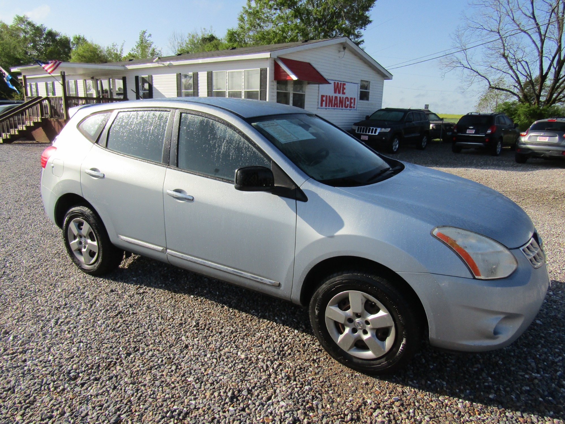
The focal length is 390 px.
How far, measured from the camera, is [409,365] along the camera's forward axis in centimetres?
270

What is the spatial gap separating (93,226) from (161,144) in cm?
114

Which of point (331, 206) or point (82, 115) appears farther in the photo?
point (82, 115)

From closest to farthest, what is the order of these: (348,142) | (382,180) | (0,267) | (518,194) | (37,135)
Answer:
(382,180)
(348,142)
(0,267)
(518,194)
(37,135)

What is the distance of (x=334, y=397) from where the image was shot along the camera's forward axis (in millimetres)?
2367

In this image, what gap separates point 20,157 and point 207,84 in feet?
26.3

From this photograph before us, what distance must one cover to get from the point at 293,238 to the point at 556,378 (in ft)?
6.38

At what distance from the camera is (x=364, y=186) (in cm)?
273

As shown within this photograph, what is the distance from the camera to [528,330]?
10.1 feet

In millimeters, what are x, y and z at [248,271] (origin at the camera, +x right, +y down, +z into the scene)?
(-255, 443, 2871)

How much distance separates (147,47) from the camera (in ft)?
192

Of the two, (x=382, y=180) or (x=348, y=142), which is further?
(x=348, y=142)

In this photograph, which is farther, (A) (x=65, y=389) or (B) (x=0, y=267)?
(B) (x=0, y=267)

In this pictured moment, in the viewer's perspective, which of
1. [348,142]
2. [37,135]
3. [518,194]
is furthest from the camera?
[37,135]

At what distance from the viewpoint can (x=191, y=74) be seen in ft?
59.0

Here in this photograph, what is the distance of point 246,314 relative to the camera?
10.8 feet

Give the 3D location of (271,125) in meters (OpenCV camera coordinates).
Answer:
(-0.08, -0.68, 3.07)

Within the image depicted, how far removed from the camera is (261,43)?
4181 cm

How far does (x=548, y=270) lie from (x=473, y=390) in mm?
2445

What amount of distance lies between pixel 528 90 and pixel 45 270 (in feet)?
98.7

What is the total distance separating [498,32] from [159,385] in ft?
99.6

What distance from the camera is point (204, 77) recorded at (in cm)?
1759

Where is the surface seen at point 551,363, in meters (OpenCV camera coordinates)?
(1.87, 1.05, 2.68)
